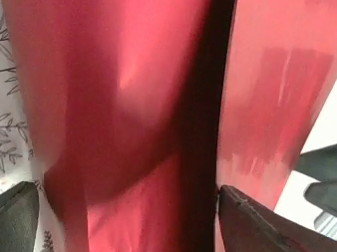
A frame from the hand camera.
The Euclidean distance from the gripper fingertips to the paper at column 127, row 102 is 0.04 m.
